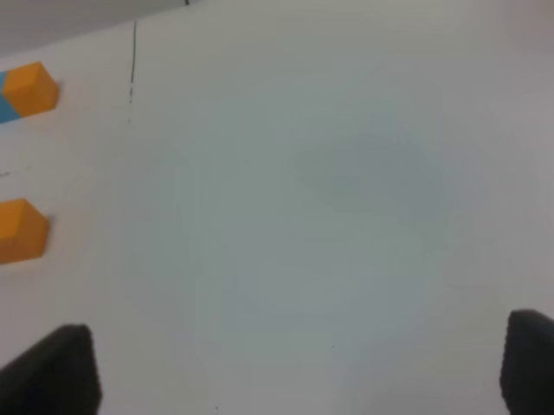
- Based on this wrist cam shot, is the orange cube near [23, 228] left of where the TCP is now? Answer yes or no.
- Yes
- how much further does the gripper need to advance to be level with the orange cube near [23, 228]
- About 26.8 centimeters
